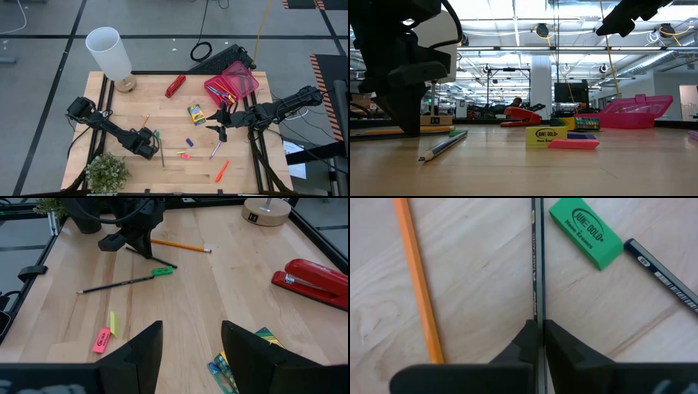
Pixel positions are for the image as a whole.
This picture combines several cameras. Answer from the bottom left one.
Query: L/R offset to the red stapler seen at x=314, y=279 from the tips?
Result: My estimate is 259 millimeters right.
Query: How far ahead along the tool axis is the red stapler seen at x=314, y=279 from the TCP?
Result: Still 232 millimeters.
